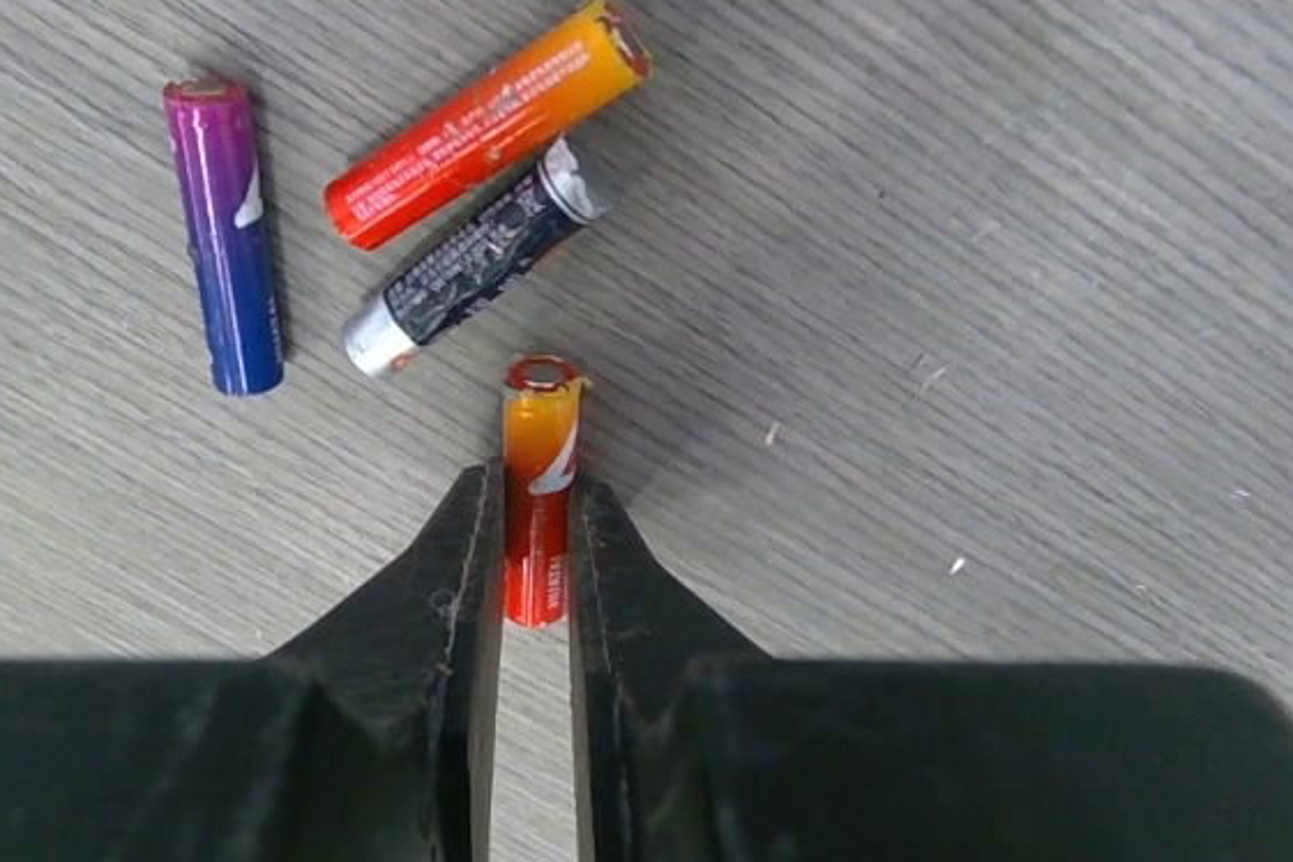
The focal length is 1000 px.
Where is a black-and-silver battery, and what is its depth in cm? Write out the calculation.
Location: (473, 256)
Endpoints: (443, 231), (495, 296)
Span in the image = sqrt((495 - 443)^2 + (296 - 231)^2) = 83 px
Actual span: about 1.1 cm
Depth = focal length * actual span / span in the image = 1000 * 1.1 / 83 = 13.3 cm
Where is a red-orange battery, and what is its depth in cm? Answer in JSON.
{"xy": [489, 125], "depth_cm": 11.5}
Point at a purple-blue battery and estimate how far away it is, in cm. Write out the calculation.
Location: (227, 233)
Endpoints: (203, 75), (260, 393)
Span in the image = sqrt((260 - 203)^2 + (393 - 75)^2) = 323 px
Actual span: about 4.4 cm
Depth = focal length * actual span / span in the image = 1000 * 4.4 / 323 = 13.6 cm
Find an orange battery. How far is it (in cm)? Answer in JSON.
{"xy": [535, 434], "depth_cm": 13.8}
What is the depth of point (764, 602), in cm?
15.6
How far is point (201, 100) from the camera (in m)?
0.121
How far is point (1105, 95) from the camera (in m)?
0.109
